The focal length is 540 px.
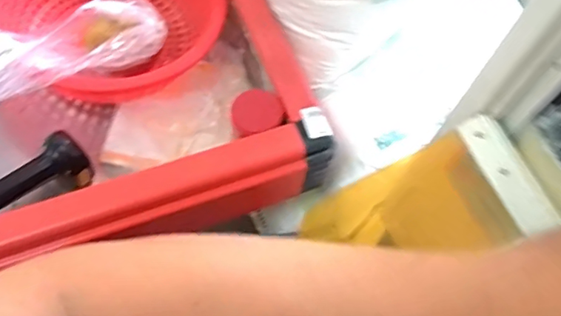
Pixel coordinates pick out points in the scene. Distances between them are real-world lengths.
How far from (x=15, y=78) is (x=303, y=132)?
345 millimetres

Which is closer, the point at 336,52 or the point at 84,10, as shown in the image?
the point at 84,10

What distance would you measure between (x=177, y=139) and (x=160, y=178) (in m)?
0.140

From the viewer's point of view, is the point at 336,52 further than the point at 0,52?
Yes

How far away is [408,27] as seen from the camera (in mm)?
787

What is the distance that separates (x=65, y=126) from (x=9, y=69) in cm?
17.2

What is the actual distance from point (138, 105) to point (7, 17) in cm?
23.0

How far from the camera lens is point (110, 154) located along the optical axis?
72.8cm

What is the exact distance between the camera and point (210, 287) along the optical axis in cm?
25.2

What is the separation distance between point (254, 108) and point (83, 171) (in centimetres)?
22.8

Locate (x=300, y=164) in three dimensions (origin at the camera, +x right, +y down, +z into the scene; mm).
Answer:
(23, 7, 659)

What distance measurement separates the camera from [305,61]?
30.03 inches

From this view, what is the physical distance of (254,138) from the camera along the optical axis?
63.7cm

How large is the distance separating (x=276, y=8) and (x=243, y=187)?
0.256 m

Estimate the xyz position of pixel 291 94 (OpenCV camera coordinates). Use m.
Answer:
(0.014, -0.081, 0.675)

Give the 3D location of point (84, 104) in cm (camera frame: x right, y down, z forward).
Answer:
(-29.1, -7.9, 78.0)

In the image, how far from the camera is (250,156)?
635 millimetres

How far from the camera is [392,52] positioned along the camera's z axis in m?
0.815

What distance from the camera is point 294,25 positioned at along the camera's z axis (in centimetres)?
73.0

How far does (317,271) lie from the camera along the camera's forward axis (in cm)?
25.7
